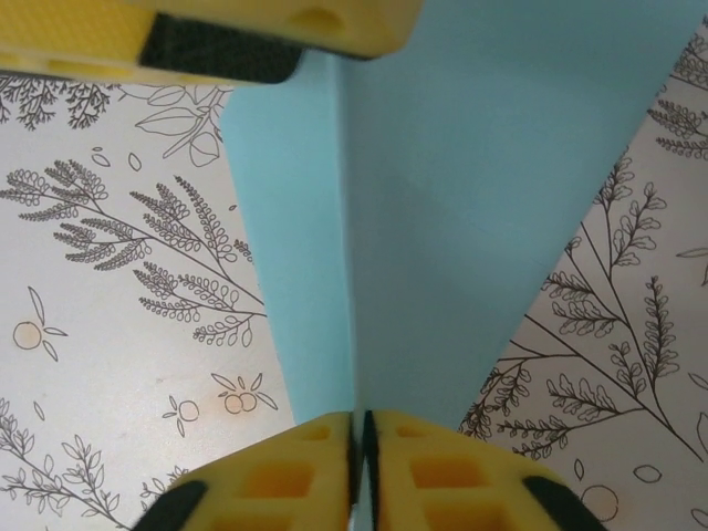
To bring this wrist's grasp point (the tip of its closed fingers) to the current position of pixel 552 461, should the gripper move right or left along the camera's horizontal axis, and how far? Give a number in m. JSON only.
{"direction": "right", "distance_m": 0.048}

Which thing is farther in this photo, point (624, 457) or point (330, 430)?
point (624, 457)

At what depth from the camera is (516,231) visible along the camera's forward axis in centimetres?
11.2

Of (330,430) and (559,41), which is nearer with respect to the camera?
(330,430)

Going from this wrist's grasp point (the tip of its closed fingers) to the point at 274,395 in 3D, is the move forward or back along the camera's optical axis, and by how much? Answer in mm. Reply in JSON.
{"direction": "forward", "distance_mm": 22}

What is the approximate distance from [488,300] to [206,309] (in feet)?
0.248

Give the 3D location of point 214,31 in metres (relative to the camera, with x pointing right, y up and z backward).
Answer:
(-0.020, 0.032, -0.059)

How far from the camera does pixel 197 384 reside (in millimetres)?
117

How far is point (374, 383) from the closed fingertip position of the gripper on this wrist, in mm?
19

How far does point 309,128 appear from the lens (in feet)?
0.382

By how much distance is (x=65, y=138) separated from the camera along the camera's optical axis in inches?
4.88

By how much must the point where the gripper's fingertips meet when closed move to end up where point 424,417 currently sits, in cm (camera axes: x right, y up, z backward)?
(1.6, -0.4, -1.7)

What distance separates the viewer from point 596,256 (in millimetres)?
110

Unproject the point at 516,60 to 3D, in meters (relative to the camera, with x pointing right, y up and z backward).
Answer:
(0.042, 0.054, -0.112)

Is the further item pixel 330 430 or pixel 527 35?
pixel 527 35

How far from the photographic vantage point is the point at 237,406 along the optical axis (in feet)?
0.380

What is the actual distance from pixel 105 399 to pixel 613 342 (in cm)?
13.7

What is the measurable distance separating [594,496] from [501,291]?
5.6 centimetres

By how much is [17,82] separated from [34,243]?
48 mm

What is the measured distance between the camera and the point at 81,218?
0.122 meters

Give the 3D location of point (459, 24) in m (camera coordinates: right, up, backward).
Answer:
(0.027, 0.063, -0.113)

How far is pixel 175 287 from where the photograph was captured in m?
0.119

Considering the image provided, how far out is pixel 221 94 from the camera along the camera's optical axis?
12.1cm

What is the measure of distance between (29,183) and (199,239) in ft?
0.180

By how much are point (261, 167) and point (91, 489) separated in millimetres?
101
